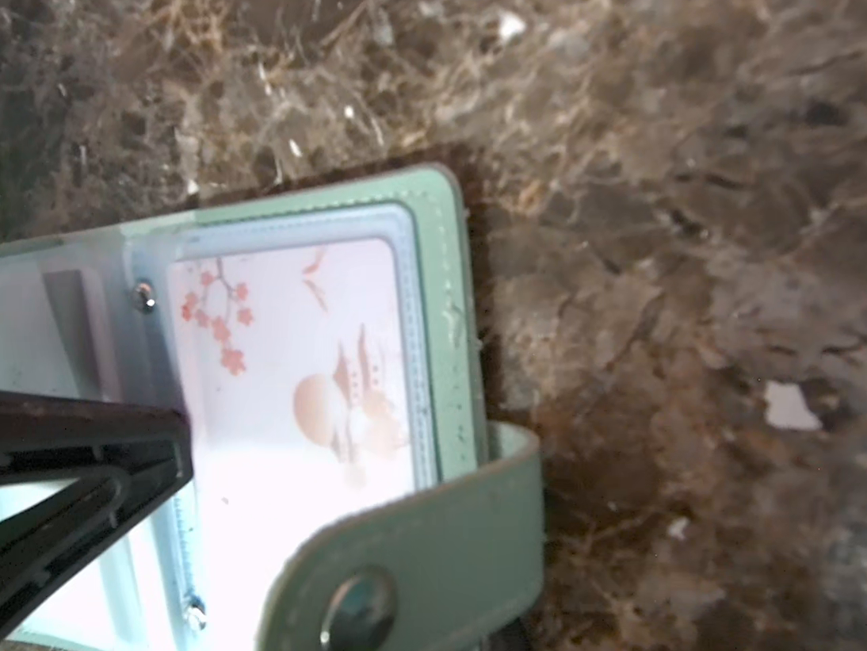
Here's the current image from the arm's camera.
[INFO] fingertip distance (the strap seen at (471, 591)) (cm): 3
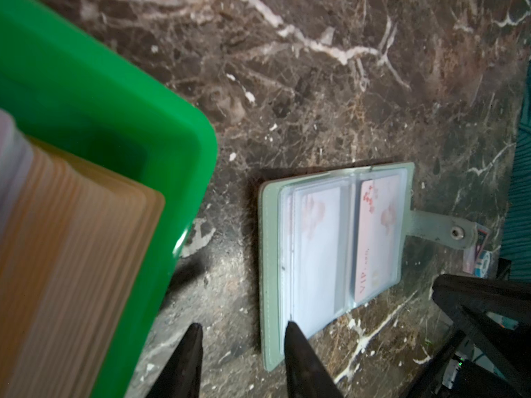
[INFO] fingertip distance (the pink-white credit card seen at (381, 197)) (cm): 14
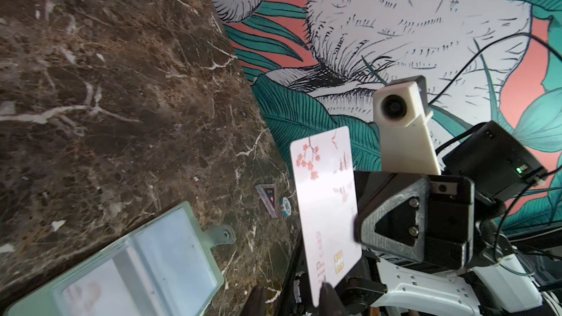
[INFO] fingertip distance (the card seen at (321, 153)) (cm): 7
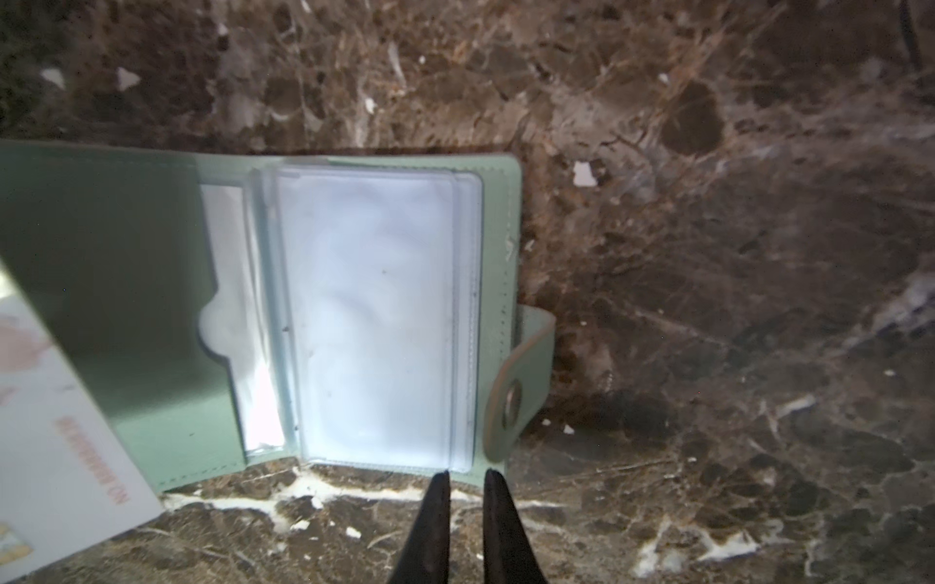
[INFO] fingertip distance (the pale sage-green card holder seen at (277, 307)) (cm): 8
